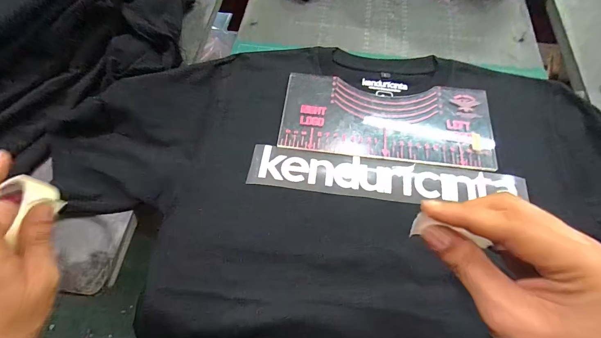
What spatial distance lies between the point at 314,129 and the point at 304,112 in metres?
0.03

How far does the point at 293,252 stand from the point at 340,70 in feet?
0.83

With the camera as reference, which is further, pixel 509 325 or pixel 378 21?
pixel 378 21

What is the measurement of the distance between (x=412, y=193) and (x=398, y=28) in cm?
27.8

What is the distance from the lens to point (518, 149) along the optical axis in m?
0.35

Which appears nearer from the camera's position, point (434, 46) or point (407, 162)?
point (407, 162)

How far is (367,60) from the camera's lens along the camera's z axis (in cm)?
41.0

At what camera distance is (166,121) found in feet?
1.17

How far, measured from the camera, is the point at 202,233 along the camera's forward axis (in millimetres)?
302

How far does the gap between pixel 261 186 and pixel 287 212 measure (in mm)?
43

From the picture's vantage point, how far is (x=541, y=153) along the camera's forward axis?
0.35 meters

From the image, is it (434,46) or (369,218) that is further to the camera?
(434,46)

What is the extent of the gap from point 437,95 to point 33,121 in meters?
0.51

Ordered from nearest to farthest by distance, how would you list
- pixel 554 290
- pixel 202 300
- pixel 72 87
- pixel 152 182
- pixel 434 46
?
pixel 554 290 → pixel 202 300 → pixel 152 182 → pixel 72 87 → pixel 434 46

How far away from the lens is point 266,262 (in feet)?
0.98

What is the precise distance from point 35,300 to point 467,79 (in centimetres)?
51.1

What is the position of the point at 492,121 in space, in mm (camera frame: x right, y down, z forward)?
(242, -60, 363)

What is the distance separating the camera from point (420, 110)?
0.37 m

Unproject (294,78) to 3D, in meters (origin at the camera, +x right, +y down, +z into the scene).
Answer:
(-0.008, -0.124, 0.392)

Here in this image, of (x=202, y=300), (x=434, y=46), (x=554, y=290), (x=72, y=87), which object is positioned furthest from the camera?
(x=434, y=46)

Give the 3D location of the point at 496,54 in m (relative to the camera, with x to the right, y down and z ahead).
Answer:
(0.284, -0.167, 0.418)

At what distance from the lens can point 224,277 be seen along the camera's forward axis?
0.29m

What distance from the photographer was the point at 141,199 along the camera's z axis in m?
0.32
